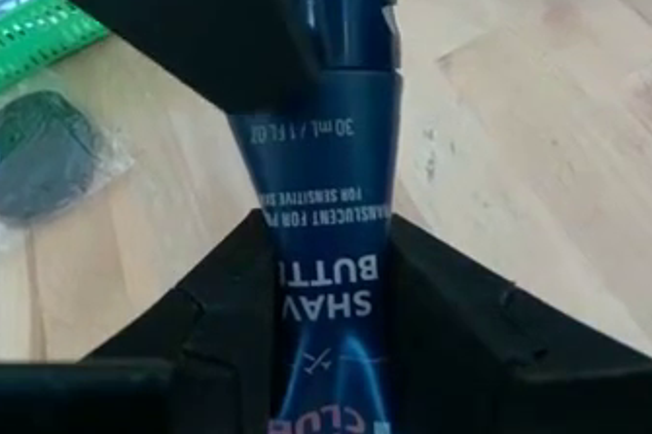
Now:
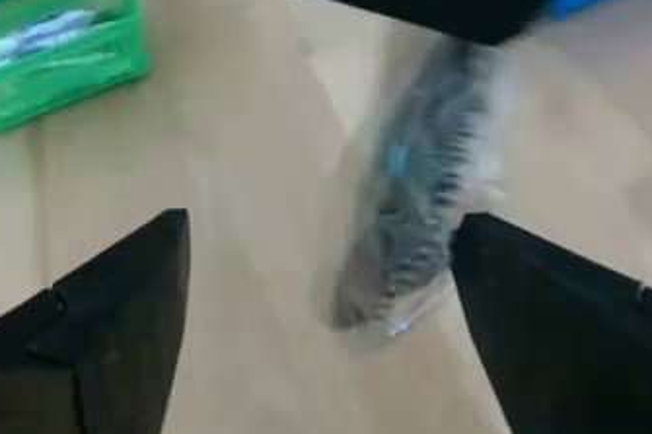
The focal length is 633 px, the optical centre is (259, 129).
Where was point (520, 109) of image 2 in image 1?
[519, 21]
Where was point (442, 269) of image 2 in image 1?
moved
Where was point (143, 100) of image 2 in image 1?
[117, 56]
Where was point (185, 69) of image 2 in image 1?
hidden
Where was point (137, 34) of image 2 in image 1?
out of view
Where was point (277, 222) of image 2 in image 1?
hidden
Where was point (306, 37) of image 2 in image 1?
out of view
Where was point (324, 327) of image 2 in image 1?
hidden
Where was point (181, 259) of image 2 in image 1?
on the gripper
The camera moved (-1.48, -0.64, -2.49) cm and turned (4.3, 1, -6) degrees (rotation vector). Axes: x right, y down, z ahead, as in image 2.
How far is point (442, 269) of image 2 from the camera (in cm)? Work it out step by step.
Same point in image 1: it moved, so can't triangulate
Depth by eye: about 11.7 cm
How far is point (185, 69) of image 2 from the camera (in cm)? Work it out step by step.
Same point in image 1: hidden, so can't triangulate
Depth by eye: about 44.4 cm
